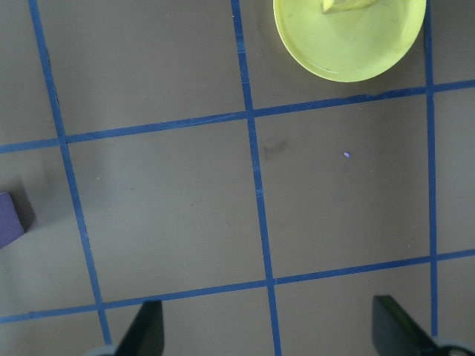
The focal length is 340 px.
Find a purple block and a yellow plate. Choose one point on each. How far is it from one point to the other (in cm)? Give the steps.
Purple block: pixel (12, 230), depth ≈ 44.1 cm
Yellow plate: pixel (352, 44), depth ≈ 42.7 cm
Offset in the image plane ≈ 49.2 cm
Depth offset = 44.1 - 42.7 = 1.4 cm
Distance = √(offset in the image plane² + depth offset²) = √(49.2² + 1.4²) = 49.2 cm
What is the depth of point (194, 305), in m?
0.494
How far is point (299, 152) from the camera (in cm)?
45.5
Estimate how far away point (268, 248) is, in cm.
48.0
